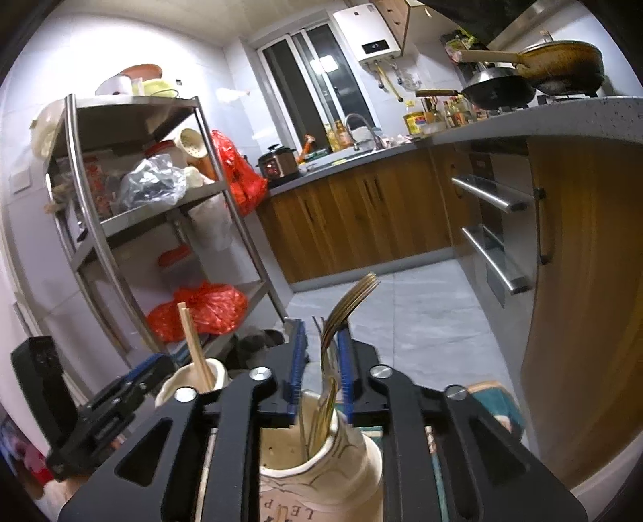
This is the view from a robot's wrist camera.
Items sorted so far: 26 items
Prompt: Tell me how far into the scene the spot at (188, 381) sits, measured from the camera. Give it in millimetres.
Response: 195 mm

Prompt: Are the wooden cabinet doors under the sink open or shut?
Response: The cabinet doors under the sink are shut.

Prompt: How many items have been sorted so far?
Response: So far, 26 items have been sorted.

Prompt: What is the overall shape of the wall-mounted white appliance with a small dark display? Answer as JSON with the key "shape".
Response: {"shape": "rectangular"}

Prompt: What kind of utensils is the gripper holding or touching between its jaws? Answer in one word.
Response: Forks

